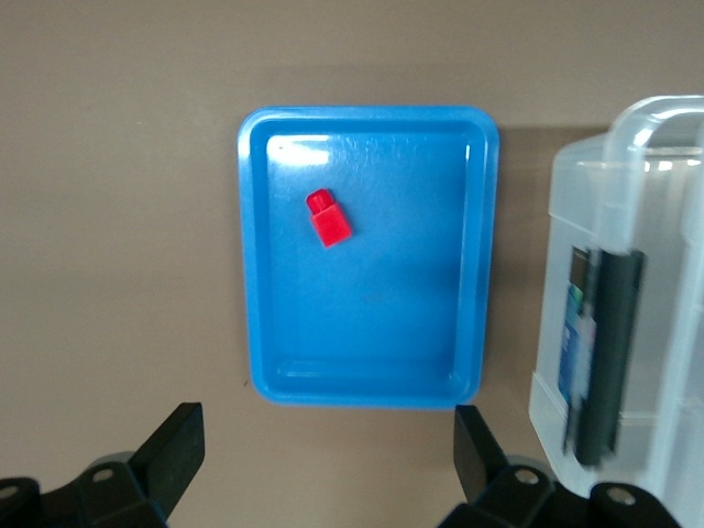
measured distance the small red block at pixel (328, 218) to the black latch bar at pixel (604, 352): 27.7 centimetres
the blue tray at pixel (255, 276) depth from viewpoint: 47.0 centimetres
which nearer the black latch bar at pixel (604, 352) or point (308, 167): the black latch bar at pixel (604, 352)
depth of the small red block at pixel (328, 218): 44.8 centimetres
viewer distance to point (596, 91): 43.2 centimetres
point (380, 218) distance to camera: 47.3 centimetres
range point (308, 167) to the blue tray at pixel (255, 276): 13.2 centimetres
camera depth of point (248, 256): 46.3 centimetres
